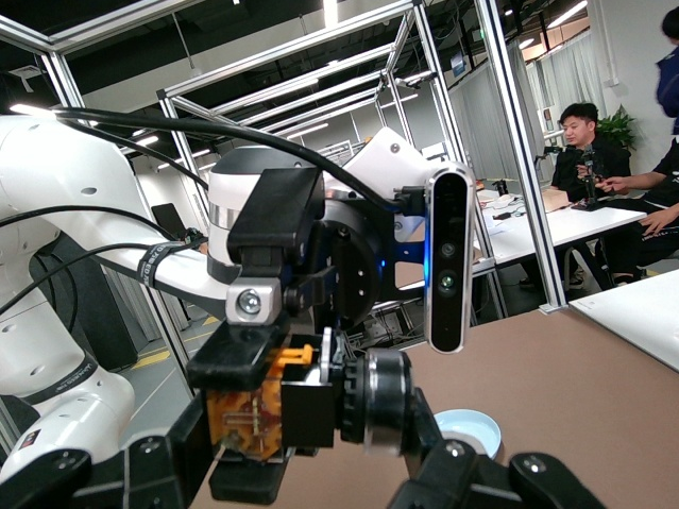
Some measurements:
Q1. The spot at pixel (635, 241) vs the spot at pixel (545, 241): is the first one nearer the camera?
A1. no

Q2. Please estimate how far the spot at pixel (54, 155) lies from the spot at pixel (485, 413).
A2. 0.877 metres

Q3. Out of the spot at pixel (485, 413) and the spot at pixel (359, 19), which is closer in?
A3. the spot at pixel (485, 413)

